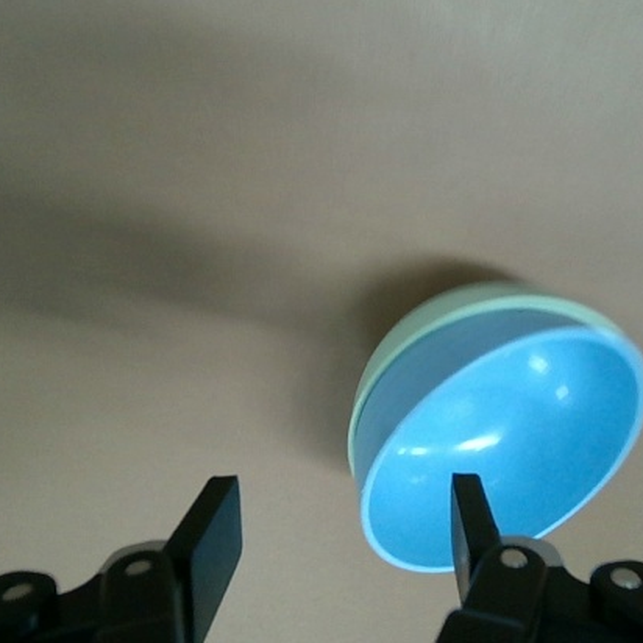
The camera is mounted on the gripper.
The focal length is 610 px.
Which way and how far, horizontally and vertically, to line the fingers up with the green bowl seen at (400,330) in centimetres?

1.7 cm to the right and 3.1 cm up to line up with the green bowl seen at (400,330).

Find the depth of the green bowl seen at (400,330). Answer in centimetres.

Looks like 25.8 cm.

